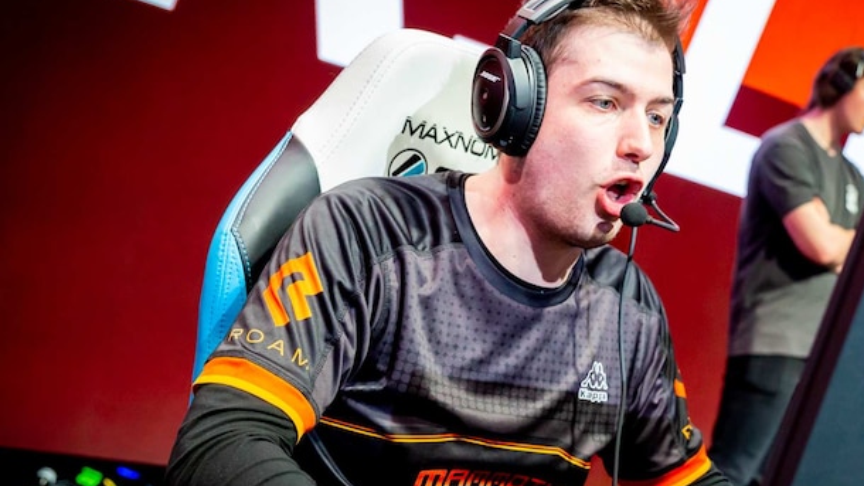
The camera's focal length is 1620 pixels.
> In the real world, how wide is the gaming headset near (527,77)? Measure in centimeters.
21.0 centimeters
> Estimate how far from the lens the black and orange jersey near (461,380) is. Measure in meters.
1.545 meters
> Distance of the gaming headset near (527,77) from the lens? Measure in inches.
62.5 inches
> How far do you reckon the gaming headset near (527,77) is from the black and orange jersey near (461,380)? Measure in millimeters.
304 millimeters
